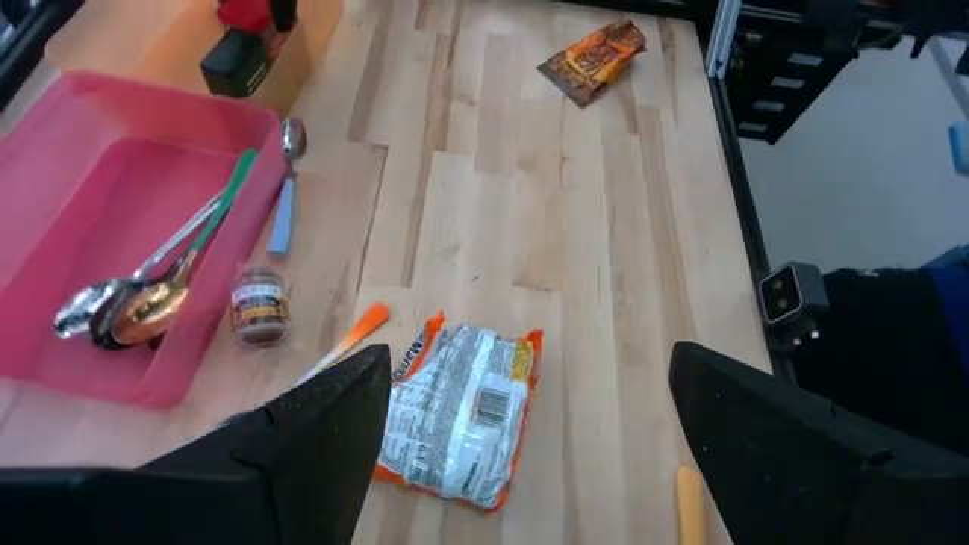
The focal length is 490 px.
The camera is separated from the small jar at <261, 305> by 14 inches.
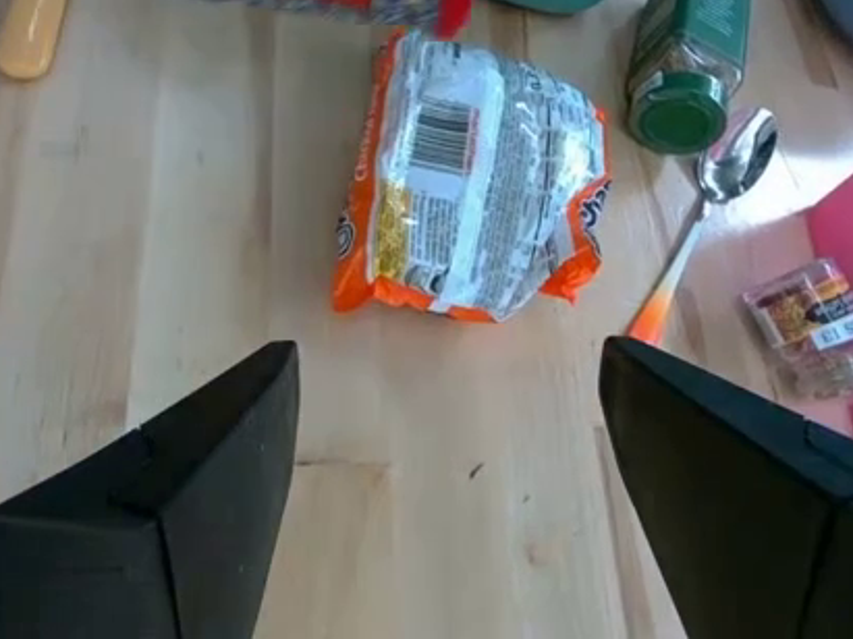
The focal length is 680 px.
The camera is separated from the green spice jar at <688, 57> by 13 inches.
